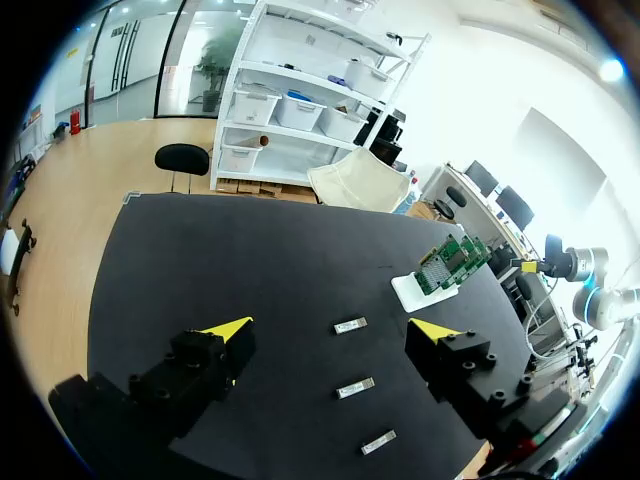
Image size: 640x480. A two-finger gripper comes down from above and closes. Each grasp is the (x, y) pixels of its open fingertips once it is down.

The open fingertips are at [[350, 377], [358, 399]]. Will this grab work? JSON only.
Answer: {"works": true}

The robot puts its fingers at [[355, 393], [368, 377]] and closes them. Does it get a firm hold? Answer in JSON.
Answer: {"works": false, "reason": "finger_hits_object"}

